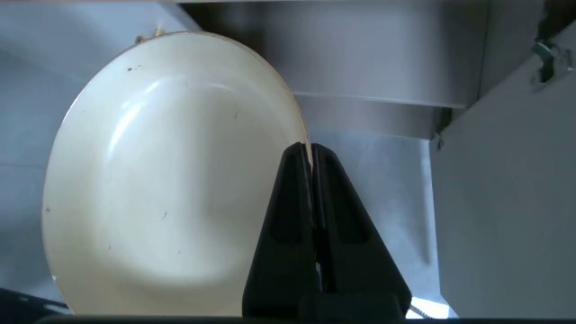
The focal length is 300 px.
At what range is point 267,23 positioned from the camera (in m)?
0.574

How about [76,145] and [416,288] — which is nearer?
[76,145]

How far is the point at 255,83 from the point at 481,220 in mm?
415

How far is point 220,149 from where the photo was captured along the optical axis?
17.5 cm

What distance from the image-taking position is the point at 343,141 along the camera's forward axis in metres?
0.797

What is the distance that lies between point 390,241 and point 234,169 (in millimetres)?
782

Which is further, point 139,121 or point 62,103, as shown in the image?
point 62,103

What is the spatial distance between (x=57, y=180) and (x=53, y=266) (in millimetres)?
47

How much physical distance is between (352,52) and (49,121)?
627mm

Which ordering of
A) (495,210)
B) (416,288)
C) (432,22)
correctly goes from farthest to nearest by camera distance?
(416,288) > (432,22) > (495,210)

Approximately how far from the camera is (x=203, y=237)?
0.582 ft

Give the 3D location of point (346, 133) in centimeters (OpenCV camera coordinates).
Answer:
(16.6, -7.8, 78.7)

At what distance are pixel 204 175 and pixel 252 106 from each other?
0.051 meters

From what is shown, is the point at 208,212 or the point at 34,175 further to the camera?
the point at 34,175

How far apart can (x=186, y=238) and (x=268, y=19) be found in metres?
0.514

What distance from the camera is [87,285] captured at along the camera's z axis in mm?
163

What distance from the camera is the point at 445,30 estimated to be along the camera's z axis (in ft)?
1.632

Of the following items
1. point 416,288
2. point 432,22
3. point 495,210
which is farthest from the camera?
point 416,288

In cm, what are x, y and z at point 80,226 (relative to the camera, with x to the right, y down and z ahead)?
(-12.1, 3.8, 17.2)

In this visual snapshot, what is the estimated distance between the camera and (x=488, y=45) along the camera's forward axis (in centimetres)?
46.0

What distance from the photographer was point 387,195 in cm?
85.2

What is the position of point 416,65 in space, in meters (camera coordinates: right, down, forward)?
(0.228, -0.170, 0.505)

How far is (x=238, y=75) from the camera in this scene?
0.162m
